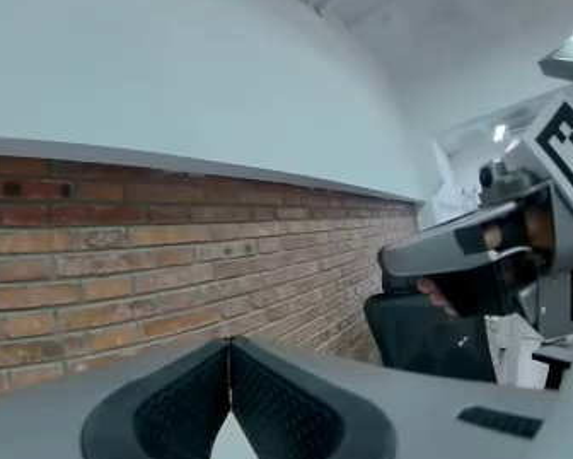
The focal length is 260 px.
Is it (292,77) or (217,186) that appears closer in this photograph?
(217,186)

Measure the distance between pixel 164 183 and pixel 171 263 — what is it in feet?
0.711

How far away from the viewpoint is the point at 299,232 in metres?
1.047

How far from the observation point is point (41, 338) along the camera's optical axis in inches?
13.61

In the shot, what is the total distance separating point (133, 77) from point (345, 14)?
7.870ft

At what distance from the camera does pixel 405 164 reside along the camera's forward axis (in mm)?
2196

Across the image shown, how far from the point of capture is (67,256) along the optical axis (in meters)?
0.415

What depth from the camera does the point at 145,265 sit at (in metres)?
0.554

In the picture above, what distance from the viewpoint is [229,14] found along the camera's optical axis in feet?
2.541

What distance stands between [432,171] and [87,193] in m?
3.091

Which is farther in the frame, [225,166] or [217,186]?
[217,186]

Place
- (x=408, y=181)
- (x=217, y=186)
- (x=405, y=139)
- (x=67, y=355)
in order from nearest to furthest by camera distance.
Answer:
(x=67, y=355)
(x=217, y=186)
(x=408, y=181)
(x=405, y=139)

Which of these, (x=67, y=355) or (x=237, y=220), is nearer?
(x=67, y=355)

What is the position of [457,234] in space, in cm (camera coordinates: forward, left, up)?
(16.6, -11.6, -0.4)

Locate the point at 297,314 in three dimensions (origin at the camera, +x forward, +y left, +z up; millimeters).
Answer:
(955, -47, -320)

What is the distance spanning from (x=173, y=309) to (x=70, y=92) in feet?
1.791

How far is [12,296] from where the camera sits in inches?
12.43

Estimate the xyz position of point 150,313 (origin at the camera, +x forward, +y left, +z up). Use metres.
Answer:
(0.543, 0.317, -0.206)

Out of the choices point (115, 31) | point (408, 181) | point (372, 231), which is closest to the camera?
point (115, 31)

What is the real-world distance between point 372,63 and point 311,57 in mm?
1582

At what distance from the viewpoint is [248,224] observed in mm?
838

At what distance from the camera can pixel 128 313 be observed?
50.1 cm

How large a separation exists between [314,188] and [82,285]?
999 millimetres
